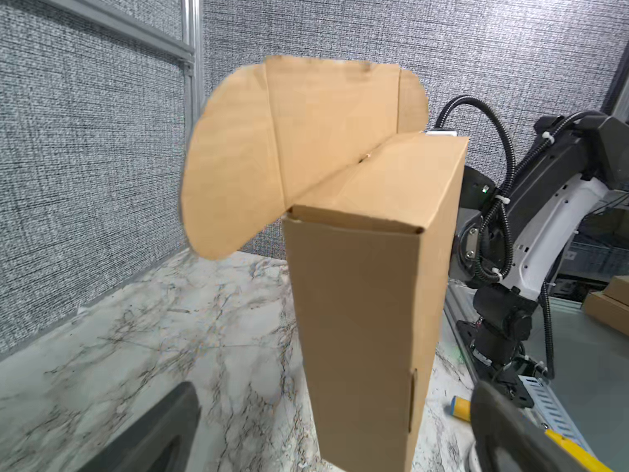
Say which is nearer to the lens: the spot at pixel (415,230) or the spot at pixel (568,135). the spot at pixel (415,230)
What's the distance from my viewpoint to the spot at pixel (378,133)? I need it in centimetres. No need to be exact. 17 cm
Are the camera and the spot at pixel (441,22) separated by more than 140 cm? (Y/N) N
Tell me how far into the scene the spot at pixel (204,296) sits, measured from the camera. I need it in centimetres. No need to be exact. 61 cm
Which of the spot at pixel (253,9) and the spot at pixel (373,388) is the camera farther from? the spot at pixel (253,9)
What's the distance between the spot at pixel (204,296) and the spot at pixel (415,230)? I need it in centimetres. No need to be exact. 60 cm
